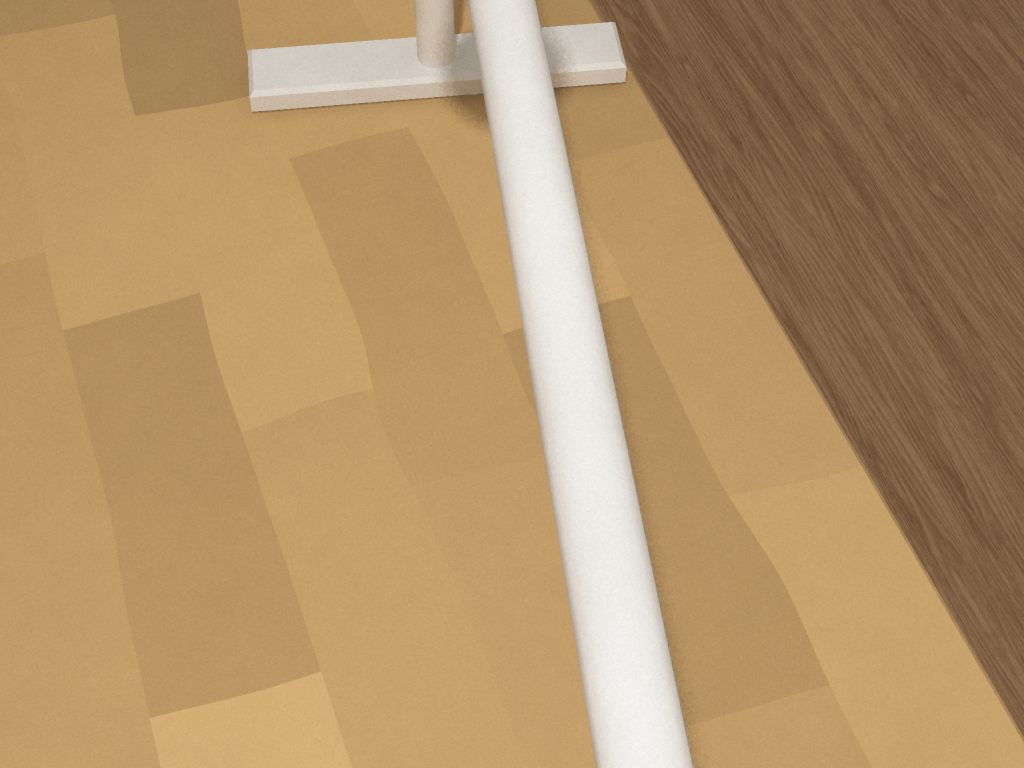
**How far would I have to move to get from the surface at (778, 16) to the surface at (187, 372) in a straight line (inches)? Answer in a sentence.**
A straight line from the surface at (778, 16) to the surface at (187, 372) would be 50.4 inches long.

**From the camera's point of view, is the surface at (778, 16) or the surface at (187, 372) farther away? Answer in a sentence.**
Depth comparison of the surface at (187, 372) and the surface at (778, 16): the farther is the surface at (778, 16).

**Is distance camera to the surface at (611, 27) smaller than 64 inches? Reply YES or NO.**
YES.

